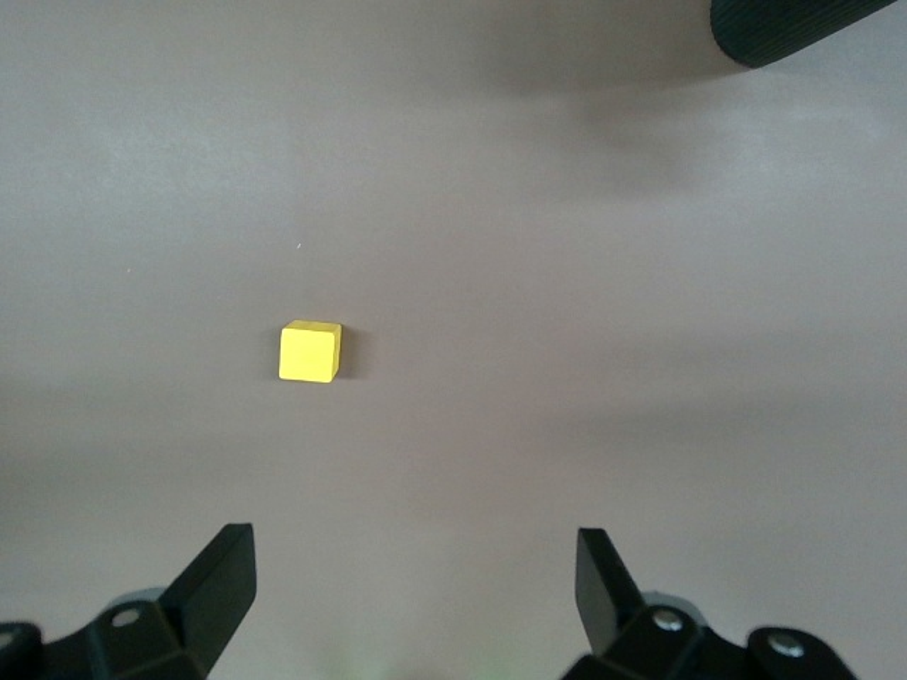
Suppose the black ribbed cylinder at (757, 31) and the untouched yellow block at (309, 343) trade spots. Would the black ribbed cylinder at (757, 31) then be the one farther left in the image?
yes
If the photo is trimmed a little at a time from the bottom, which of the black ribbed cylinder at (757, 31) or the untouched yellow block at (309, 343) gets cut off first?
the untouched yellow block
In OpenGL-style texture coordinates with v = 0 at the bottom of the image, which has the smaller v, the black ribbed cylinder at (757, 31) or the untouched yellow block at (309, 343)?
the untouched yellow block
If the photo were cut vertically halfway between the untouched yellow block at (309, 343) and the black ribbed cylinder at (757, 31), would the black ribbed cylinder at (757, 31) be on the left or right piece?
right
